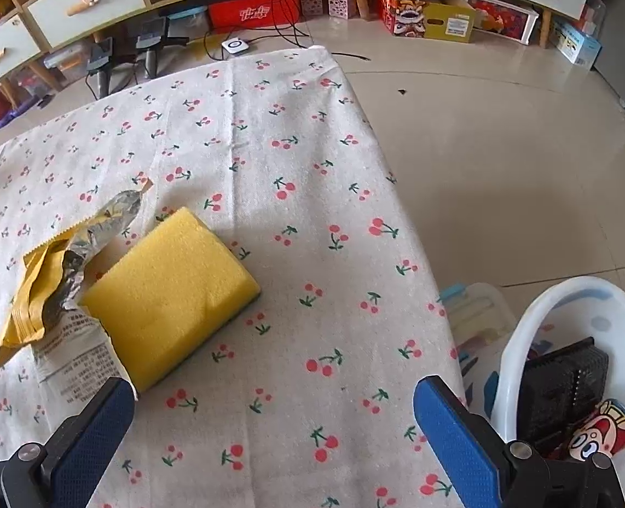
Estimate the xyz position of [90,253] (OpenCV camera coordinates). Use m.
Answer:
(-0.137, -0.003, 0.177)

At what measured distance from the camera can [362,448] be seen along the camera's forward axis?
0.15m

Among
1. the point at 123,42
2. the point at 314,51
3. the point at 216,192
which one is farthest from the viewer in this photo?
the point at 123,42

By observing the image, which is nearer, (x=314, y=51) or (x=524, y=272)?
(x=314, y=51)

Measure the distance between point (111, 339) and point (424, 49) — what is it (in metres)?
1.06

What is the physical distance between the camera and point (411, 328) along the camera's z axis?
0.584 ft

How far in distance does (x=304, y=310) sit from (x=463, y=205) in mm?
519

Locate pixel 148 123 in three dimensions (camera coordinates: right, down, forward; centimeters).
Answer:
(-13.8, -11.7, 25.3)

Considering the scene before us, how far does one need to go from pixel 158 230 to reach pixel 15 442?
192 millimetres

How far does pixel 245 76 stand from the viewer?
26.9 cm

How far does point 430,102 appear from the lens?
723 millimetres

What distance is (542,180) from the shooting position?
2.048 ft

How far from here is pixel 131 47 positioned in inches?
31.94

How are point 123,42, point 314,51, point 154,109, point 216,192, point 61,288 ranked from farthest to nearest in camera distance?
point 123,42 → point 314,51 → point 154,109 → point 216,192 → point 61,288

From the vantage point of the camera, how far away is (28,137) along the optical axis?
271 millimetres

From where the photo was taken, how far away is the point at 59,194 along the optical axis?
0.749ft

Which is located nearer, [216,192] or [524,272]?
[216,192]

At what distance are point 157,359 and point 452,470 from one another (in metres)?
0.13

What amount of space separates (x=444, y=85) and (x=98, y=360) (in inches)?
36.14

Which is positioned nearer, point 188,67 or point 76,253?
point 76,253

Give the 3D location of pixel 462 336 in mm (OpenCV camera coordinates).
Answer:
(180, 94, 364)

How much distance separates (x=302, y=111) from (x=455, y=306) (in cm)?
27.9

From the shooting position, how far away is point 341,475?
0.14 meters
